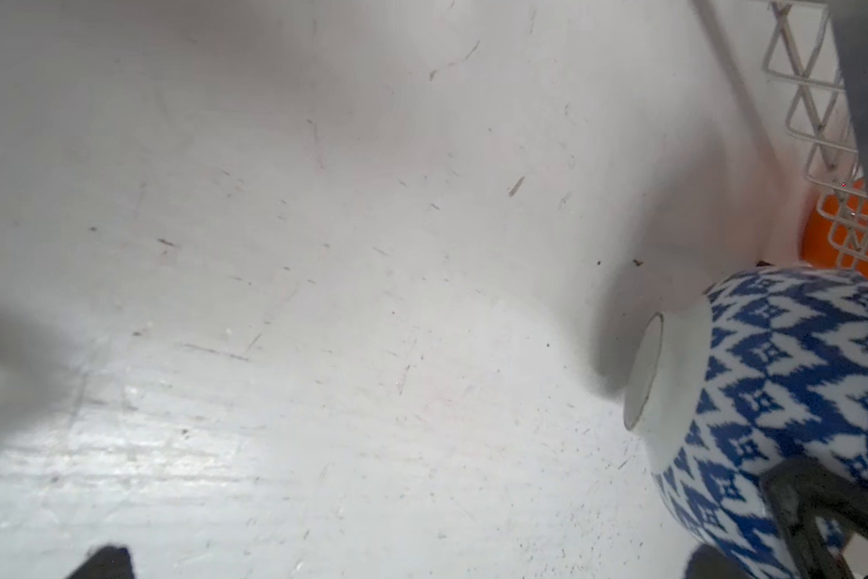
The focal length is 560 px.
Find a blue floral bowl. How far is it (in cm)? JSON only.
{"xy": [764, 375], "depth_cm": 19.1}
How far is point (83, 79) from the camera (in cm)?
10.1
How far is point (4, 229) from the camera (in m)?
0.099
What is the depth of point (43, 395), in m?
0.111
